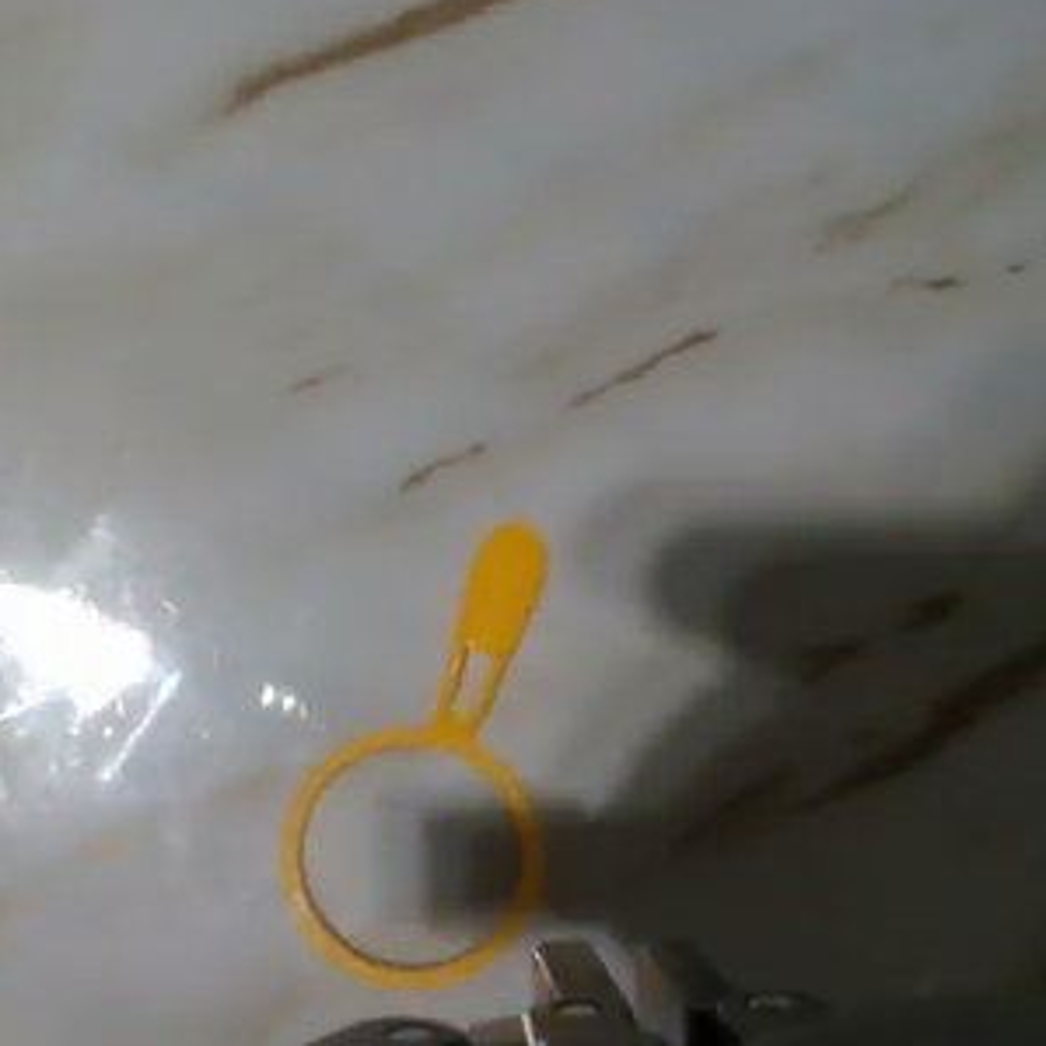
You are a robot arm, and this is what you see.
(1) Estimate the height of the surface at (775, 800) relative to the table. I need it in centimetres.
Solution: ~0.0 cm
